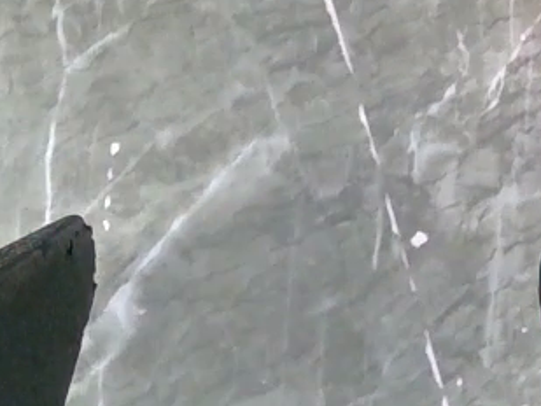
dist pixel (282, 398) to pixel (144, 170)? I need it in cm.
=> I get 10cm.
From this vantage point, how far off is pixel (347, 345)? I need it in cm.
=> About 31cm.
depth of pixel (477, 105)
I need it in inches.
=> The depth is 13in.
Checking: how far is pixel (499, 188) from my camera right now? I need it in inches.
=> It's roughly 13in from the lens.
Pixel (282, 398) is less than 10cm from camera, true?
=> No.
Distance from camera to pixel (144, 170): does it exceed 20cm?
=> Yes.
